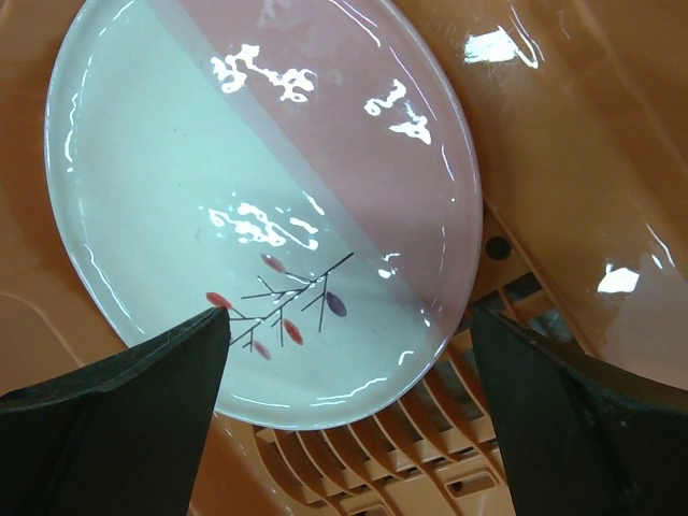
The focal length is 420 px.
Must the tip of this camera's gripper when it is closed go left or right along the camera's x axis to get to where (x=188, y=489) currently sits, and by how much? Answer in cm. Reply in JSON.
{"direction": "left", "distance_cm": 4.3}

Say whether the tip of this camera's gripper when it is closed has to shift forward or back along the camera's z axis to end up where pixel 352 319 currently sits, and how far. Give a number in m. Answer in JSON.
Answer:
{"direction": "forward", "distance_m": 0.031}

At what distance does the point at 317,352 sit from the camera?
0.191m

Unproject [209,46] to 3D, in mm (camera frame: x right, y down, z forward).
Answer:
(-56, -85, 163)

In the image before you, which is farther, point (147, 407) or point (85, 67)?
point (85, 67)

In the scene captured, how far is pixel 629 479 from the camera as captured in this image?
6.5 cm

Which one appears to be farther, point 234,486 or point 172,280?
point 234,486

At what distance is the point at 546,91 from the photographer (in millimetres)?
139

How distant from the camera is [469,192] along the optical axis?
14.5cm

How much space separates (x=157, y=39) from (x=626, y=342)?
0.218 metres

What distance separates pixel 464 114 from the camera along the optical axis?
0.149 metres

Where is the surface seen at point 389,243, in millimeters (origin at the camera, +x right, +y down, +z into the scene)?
(14, -8, 163)

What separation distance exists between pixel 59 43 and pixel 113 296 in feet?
0.394

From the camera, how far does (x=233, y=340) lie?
20.6 centimetres

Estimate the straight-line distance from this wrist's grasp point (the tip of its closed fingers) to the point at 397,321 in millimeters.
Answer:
31

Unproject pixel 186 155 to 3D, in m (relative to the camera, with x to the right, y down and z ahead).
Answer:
(-0.072, -0.048, 0.183)

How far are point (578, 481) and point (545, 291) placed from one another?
9.2 cm

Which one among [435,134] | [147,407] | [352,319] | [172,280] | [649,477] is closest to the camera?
[649,477]

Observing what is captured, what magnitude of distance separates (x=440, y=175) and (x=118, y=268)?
17.0 cm

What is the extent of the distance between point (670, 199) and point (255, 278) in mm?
158

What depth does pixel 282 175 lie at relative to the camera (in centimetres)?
17.1

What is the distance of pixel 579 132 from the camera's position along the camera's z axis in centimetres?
13.9

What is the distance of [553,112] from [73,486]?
16.0cm

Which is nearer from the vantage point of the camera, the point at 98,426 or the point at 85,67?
the point at 98,426

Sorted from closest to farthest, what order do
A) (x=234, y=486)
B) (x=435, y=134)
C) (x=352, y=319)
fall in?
(x=435, y=134), (x=352, y=319), (x=234, y=486)

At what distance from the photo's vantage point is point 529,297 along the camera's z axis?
0.163 meters

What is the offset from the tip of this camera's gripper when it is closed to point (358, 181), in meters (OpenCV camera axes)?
(0.004, -0.049, 0.011)
